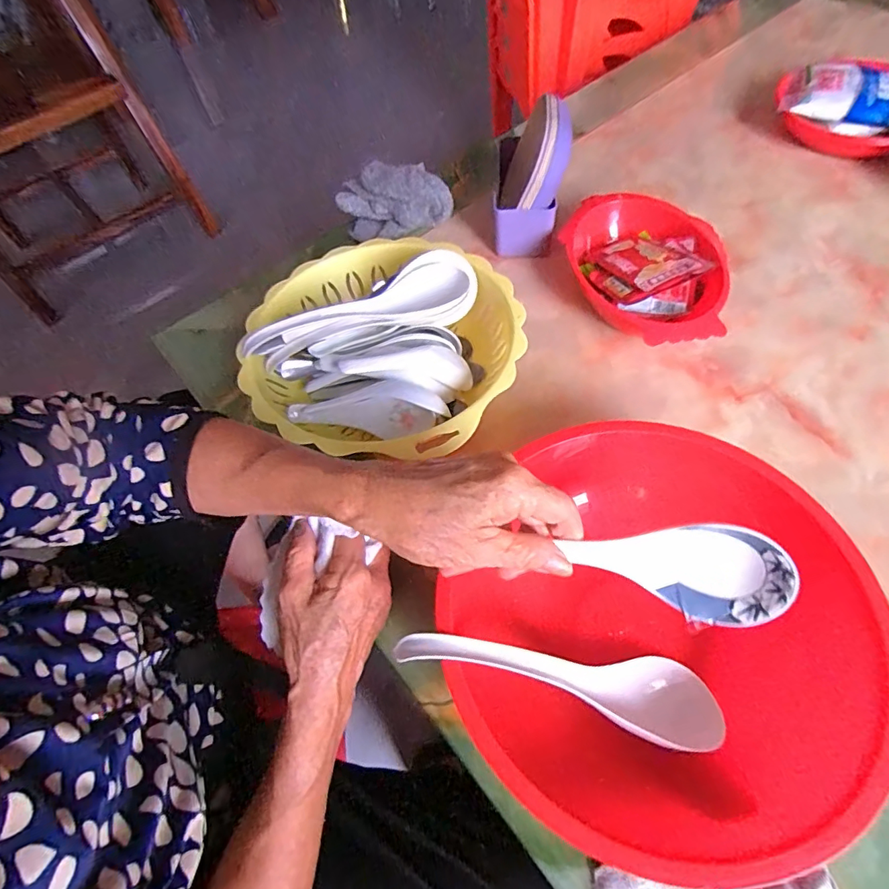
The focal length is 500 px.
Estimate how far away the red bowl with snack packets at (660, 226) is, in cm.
51.0
